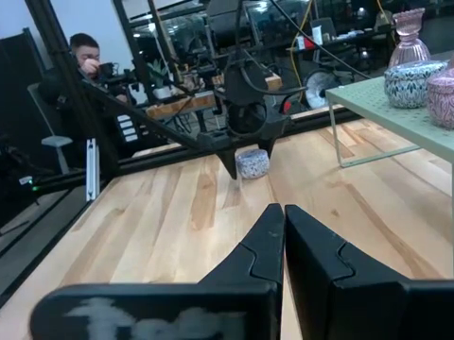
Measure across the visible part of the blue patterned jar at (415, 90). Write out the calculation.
Physical size ≈ 4.9 cm
Edges: (415, 61), (415, 108)
Size in pixels = 108 - 61 = 47 px
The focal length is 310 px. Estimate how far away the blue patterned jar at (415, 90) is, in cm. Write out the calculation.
Depth = focal length × physical size / size in pixels = 310 × 4.9 / 47 = 32.3 cm
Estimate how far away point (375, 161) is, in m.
0.530
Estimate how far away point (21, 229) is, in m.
0.604
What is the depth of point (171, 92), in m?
1.990
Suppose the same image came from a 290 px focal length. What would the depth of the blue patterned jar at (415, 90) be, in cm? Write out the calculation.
Depth = focal length × physical size / size in pixels = 290 × 4.9 / 47 = 30.2 cm
